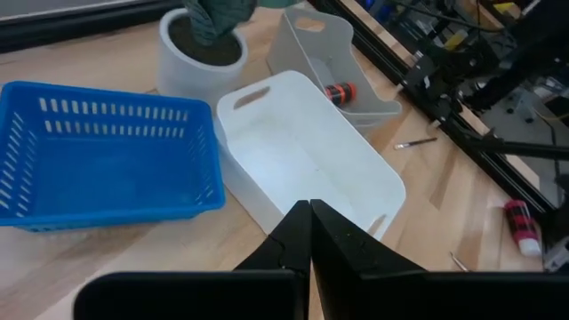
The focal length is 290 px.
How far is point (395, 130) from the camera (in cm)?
52.3
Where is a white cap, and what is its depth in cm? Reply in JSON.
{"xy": [530, 248], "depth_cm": 50.4}
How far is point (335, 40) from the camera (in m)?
0.49
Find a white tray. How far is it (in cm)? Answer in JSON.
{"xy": [299, 156], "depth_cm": 37.9}
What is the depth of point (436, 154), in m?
0.55
